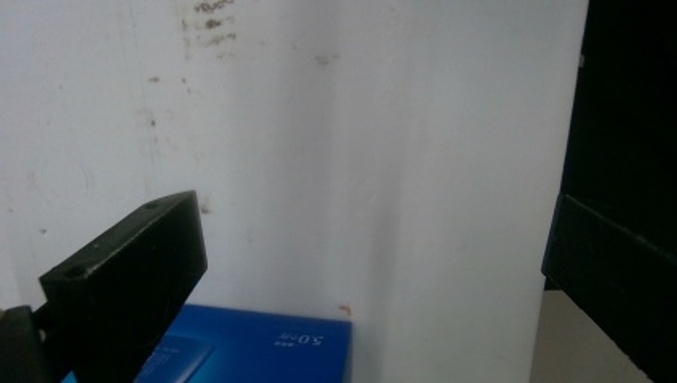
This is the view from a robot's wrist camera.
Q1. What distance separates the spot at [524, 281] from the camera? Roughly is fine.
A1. 0.25 m.

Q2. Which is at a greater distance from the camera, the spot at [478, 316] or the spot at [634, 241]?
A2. The spot at [478, 316].

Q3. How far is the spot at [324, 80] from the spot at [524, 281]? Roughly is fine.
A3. 0.20 m.

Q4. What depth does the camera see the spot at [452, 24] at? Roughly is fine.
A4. 0.22 m.

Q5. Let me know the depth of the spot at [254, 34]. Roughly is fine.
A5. 0.24 m.

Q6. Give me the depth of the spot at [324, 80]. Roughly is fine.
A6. 0.24 m.

